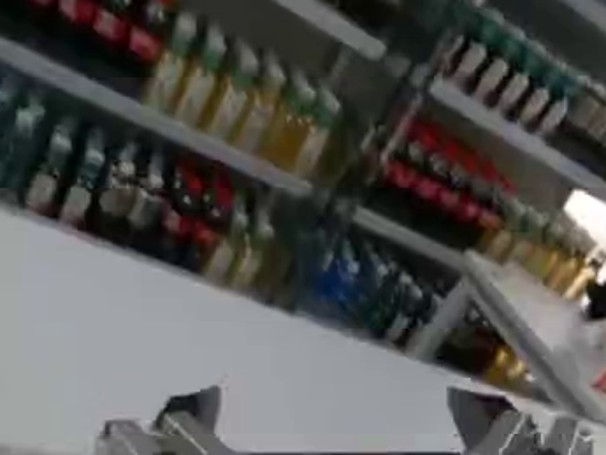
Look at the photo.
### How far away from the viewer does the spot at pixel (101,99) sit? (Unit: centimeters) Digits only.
120.7

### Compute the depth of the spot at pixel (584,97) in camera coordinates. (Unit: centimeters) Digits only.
151.1

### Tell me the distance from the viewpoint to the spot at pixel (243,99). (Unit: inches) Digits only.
50.9

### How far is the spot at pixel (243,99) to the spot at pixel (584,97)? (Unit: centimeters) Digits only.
88.8

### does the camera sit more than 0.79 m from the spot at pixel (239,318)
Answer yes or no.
no

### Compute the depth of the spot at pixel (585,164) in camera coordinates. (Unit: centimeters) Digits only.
164.1

